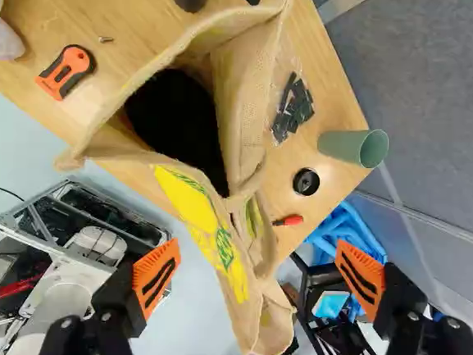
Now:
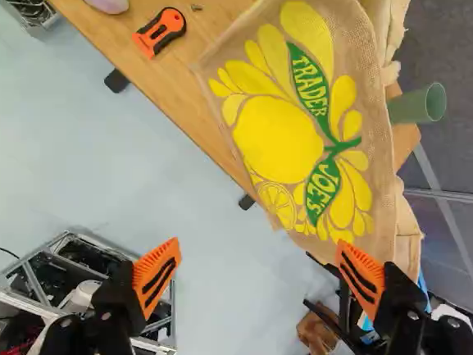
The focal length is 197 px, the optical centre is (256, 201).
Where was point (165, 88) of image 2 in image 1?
[79, 130]
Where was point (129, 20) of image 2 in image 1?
[32, 63]
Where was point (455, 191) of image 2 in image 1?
[414, 210]
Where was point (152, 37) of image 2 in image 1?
[56, 80]
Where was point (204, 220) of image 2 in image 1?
hidden
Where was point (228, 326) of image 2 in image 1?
[201, 300]
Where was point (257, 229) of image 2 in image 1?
hidden
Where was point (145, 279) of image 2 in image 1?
on the gripper
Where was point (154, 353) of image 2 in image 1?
hidden
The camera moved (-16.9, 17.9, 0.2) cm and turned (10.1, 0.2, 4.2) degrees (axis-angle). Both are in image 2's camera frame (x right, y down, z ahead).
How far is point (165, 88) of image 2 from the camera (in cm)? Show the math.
In image 1: (79, 130)
Lens distortion: small
With the camera's turn undone = (79, 130) rotated by (-10.1, -0.2, -4.2) degrees = (82, 180)
Parallax in y = 180 - 88 = 92 px
Pixels from centre = 180 - 201 = -21 px
Depth = (focal length * move down - pixels from centre * move ahead) / parallax = (197 * 17.9 - (-21) * 0.2) / 92 = (3526.3 - (-4.2)) / 92 = 3530.5 / 92 = 38.4 cm
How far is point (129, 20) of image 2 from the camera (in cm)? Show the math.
In image 1: (32, 63)
Lens distortion: too large to triangulate
Depth by eye: about 35.0 cm
